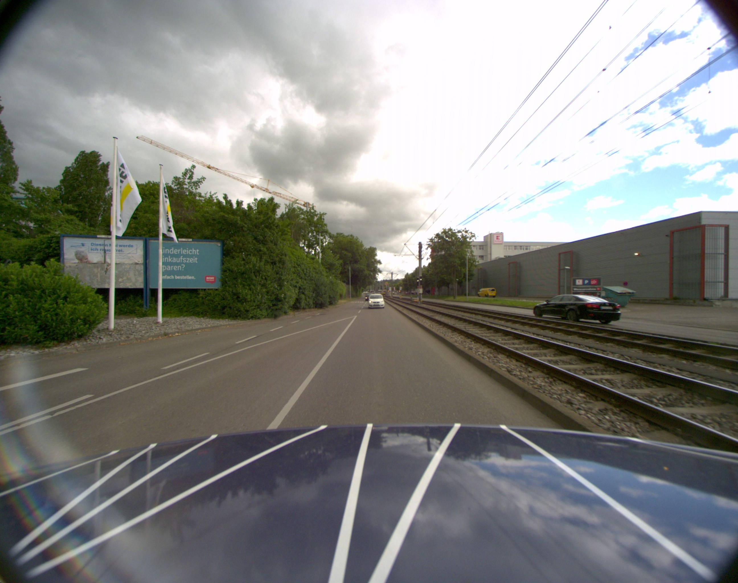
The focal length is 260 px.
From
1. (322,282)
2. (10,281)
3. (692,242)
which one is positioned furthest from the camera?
(692,242)

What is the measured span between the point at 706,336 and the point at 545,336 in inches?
281

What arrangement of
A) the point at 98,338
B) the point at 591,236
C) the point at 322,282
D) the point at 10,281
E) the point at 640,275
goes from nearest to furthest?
the point at 10,281 → the point at 98,338 → the point at 322,282 → the point at 640,275 → the point at 591,236

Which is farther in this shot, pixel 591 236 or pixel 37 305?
pixel 591 236

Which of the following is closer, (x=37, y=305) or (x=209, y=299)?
(x=37, y=305)

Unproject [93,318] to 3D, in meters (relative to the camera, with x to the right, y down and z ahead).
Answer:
(-8.22, 0.71, 7.69)

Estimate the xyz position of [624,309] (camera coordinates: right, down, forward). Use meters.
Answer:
(10.38, 0.61, 10.59)

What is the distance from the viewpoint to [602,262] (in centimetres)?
3644

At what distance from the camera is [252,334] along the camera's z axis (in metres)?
11.3

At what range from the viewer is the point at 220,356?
749 cm

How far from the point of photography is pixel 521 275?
54671 millimetres

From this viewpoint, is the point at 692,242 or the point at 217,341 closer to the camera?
the point at 217,341

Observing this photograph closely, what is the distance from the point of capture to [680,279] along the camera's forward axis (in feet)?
89.9

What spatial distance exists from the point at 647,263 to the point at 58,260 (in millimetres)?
52333

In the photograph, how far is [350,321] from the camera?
1565 centimetres

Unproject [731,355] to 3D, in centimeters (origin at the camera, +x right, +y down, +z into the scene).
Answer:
(811, 137, 582)

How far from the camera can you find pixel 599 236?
3696cm

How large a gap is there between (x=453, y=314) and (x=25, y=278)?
17777 millimetres

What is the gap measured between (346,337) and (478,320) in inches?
277

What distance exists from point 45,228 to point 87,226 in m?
7.10

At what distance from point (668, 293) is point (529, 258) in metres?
24.7

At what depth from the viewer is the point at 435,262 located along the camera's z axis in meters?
54.0

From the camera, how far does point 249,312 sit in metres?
14.6
